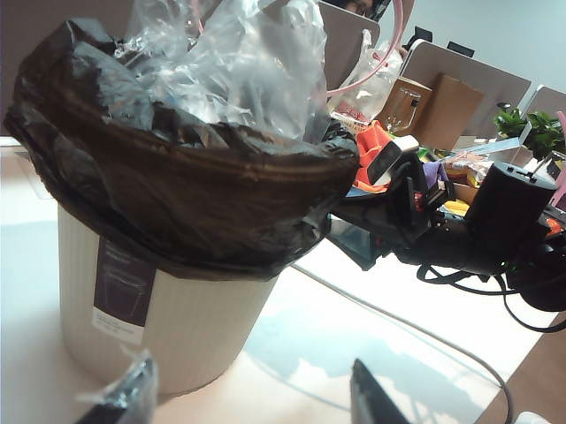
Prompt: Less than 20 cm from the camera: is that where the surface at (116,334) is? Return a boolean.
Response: false

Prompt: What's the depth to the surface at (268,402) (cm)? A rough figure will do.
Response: around 40 cm

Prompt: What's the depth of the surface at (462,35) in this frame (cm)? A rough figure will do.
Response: around 457 cm

